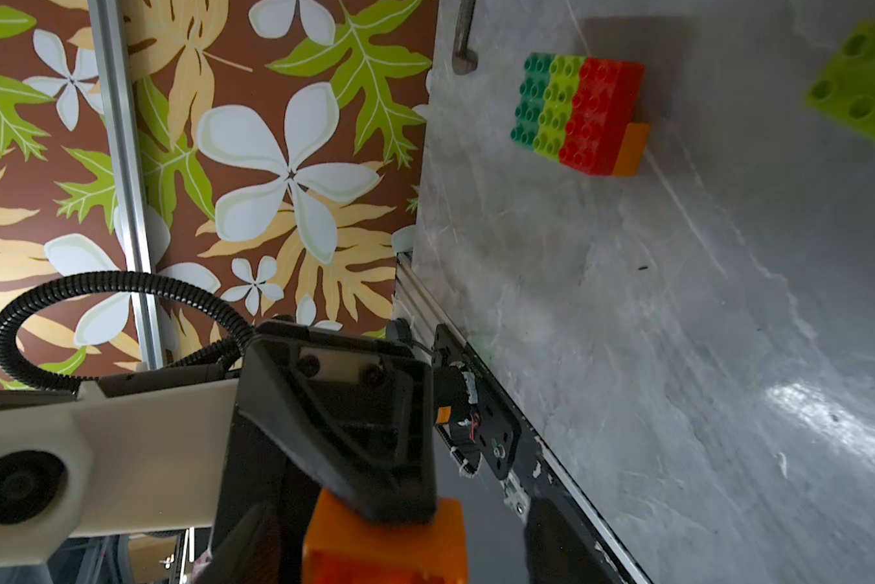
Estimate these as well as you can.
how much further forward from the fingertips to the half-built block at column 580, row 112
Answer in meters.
0.24 meters

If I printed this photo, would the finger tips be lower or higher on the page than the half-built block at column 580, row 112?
lower

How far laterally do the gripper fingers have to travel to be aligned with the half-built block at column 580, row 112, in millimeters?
124 millimeters to the right

